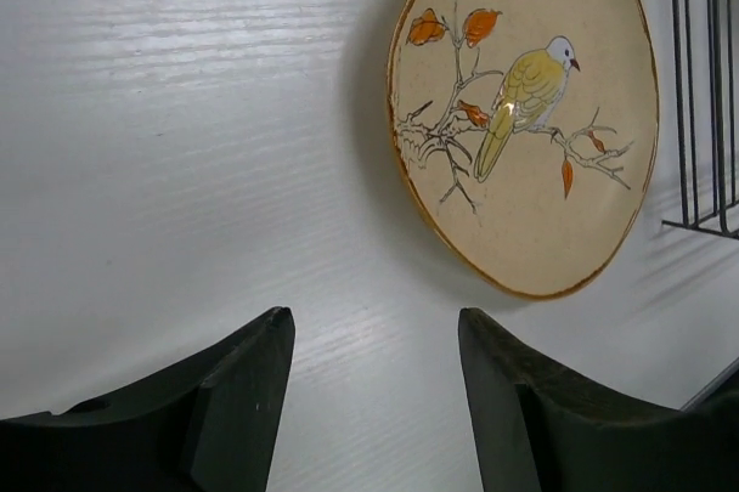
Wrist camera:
From the fingertips, the distance to the tan floral plate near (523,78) comes to 17.2 cm.
In the pointing direction, the distance still to close between the jaws and the rack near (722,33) is 29.8 cm.
In this image, the rack sits on the gripper's right.
